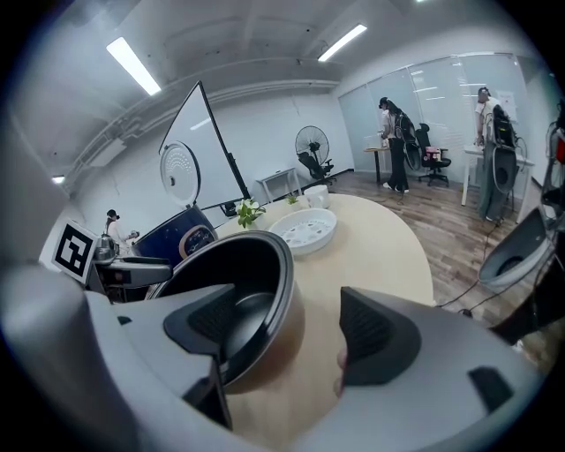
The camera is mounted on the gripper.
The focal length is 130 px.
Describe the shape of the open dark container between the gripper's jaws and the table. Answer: It is a round, deep bowl shape with a wide circular rim.
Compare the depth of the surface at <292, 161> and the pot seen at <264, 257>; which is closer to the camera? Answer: the pot seen at <264, 257>
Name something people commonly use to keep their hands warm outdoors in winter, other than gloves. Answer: Mittens
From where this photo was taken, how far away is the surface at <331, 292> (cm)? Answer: 23 cm
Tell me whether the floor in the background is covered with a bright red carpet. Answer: No, the floor has a wood-plank look.
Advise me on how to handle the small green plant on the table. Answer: Hold it by its base and lift it gently so the leaves aren't crushed.
